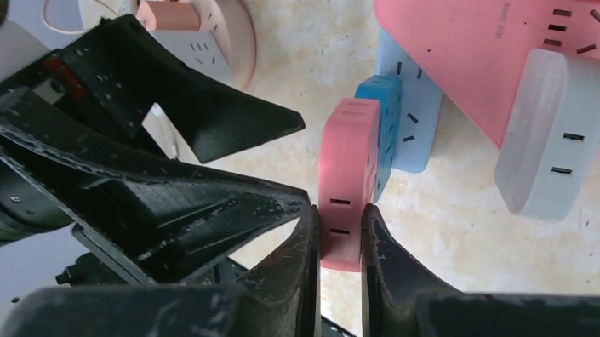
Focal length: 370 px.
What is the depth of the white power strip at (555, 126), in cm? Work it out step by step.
Actual size ≈ 6.1 cm
Endpoints: (529, 217), (577, 56)
Apparent size = √((577 - 529)² + (217 - 56)²) = 168 px
Depth = focal length · actual size / apparent size = 370 · 6.1 / 168 = 13.4 cm
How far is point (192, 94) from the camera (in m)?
0.22
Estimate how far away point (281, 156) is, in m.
0.36
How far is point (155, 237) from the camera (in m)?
0.17
